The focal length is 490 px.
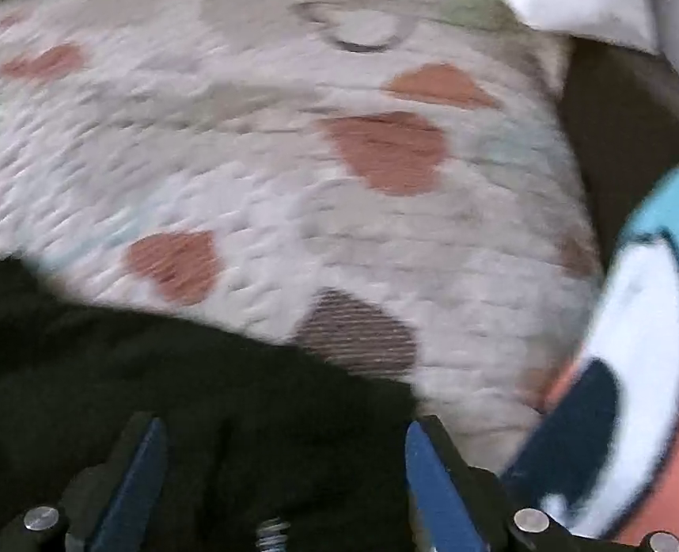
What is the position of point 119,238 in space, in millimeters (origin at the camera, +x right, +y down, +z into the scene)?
(-148, -26, 304)

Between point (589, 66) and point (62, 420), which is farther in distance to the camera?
point (589, 66)

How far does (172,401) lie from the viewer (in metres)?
0.243

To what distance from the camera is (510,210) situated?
36.2cm

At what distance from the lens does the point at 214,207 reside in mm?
328

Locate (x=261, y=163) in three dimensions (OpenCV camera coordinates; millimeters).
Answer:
(-56, -83, 351)

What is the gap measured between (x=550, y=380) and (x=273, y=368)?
19.1cm

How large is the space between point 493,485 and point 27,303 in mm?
266

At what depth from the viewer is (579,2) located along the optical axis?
1.264 feet

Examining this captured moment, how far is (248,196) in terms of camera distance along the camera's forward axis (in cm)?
33.6

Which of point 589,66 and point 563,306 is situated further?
point 589,66

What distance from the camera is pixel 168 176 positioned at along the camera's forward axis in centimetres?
33.4

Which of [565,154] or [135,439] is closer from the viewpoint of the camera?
[135,439]

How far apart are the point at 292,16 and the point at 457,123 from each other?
0.678 ft

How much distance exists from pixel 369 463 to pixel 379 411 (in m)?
0.030

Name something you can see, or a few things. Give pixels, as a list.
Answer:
- cartoon-print blanket (671, 423)

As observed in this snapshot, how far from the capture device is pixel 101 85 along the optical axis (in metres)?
0.344

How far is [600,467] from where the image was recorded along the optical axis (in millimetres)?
189
